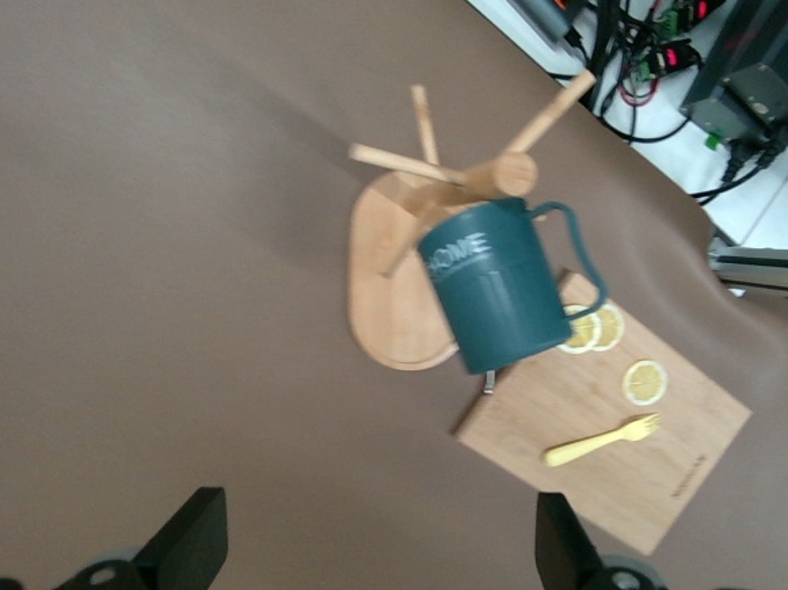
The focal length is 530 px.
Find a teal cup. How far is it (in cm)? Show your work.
Position in the image: (484, 259)
Opposite edges: (485, 203), (544, 349)
Size in pixels = √((544 - 485)² + (349 - 203)²) = 157 px
Physical size ≈ 9.4 cm
Depth = focal length × physical size / size in pixels = 530 × 9.4 / 157 = 31.7 cm
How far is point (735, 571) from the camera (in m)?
0.746
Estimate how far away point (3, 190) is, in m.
0.487
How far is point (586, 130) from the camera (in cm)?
59.8
